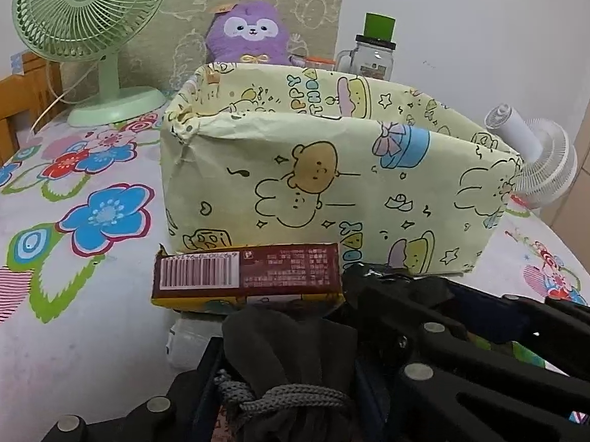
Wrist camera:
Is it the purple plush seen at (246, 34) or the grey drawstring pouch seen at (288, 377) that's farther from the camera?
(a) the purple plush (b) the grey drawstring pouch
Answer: (a)
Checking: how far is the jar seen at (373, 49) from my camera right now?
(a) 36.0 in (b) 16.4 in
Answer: (b)
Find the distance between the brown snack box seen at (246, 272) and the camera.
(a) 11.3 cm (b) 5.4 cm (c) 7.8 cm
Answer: (a)
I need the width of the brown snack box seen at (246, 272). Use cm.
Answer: 2.1 cm
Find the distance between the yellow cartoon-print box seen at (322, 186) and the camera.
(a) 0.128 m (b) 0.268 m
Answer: (a)
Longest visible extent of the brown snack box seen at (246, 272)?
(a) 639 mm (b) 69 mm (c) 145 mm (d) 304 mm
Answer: (b)
